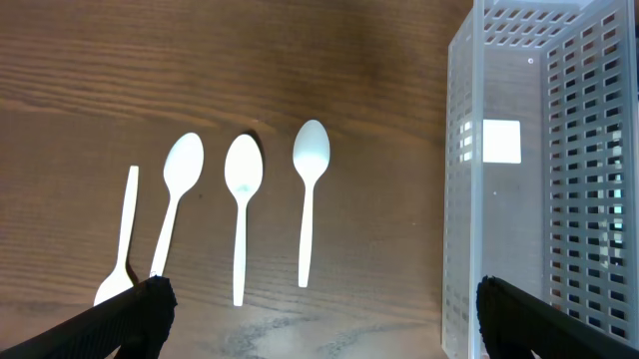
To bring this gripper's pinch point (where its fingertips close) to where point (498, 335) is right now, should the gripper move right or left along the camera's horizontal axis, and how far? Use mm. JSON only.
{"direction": "right", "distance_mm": 47}

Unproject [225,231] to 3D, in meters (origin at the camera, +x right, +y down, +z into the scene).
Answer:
(-0.097, 0.052, 0.325)

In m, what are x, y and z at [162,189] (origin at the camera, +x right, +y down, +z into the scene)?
(-0.162, 0.010, 0.327)

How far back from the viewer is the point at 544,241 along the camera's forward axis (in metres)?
0.33

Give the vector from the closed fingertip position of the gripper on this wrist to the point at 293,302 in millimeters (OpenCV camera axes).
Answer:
(-28, 87, 225)

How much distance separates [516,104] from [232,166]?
304mm

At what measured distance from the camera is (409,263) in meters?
0.33

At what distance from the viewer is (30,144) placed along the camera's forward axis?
0.33 metres

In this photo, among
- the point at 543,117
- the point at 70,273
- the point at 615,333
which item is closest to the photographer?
the point at 615,333

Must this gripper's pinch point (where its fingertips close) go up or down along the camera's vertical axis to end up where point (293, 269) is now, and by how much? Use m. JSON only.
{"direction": "down", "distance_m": 0.055}

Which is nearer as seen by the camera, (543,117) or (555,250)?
(555,250)

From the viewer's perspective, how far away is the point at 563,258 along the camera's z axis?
0.30 m

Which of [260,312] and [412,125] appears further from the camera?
[412,125]

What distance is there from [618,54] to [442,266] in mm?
233

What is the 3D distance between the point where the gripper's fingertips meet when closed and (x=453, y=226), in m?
0.23

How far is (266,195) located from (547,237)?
28.7 cm

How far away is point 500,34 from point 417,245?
0.756 ft

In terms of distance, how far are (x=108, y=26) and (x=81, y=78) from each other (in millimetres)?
62

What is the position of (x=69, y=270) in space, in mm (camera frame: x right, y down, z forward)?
(-250, 90, 318)

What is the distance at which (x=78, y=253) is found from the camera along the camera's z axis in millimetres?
319

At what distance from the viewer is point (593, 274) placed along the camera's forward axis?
27.5 centimetres

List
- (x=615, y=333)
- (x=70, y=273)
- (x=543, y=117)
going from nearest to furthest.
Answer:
(x=615, y=333)
(x=70, y=273)
(x=543, y=117)

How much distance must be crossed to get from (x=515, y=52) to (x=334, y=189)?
0.24 metres

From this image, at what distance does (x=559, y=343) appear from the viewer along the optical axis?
2.50 inches

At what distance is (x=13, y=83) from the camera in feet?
1.09

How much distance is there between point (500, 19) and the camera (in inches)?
11.92

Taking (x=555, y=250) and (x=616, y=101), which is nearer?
(x=616, y=101)
